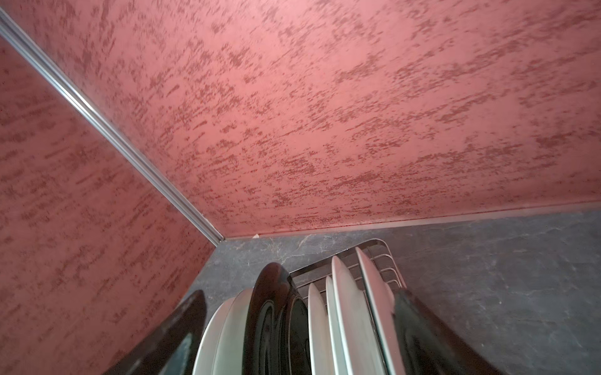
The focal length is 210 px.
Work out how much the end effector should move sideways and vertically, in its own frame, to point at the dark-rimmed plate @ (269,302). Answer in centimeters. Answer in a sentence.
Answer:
It's 2.9 cm left and 13.5 cm down in the gripper's frame.
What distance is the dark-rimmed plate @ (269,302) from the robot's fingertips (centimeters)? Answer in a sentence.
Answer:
Right now, the dark-rimmed plate @ (269,302) is 16.8 cm from the gripper tips.
